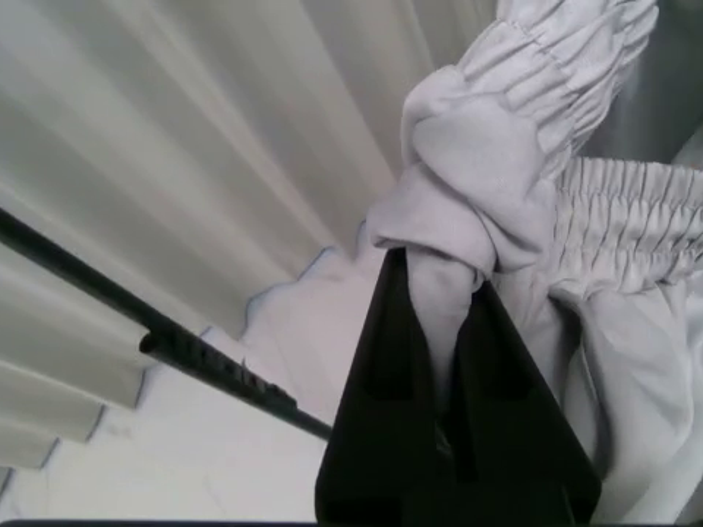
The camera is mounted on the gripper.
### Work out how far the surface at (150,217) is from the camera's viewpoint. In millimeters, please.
Looks like 1186 millimeters.

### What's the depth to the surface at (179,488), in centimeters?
It's roughly 124.9 centimeters from the lens.

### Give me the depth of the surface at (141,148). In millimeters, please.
It's about 1060 millimeters away.

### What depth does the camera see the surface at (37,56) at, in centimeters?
Somewhere near 87.5 centimeters.

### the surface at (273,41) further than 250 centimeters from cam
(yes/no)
no

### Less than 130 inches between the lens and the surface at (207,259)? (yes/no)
yes

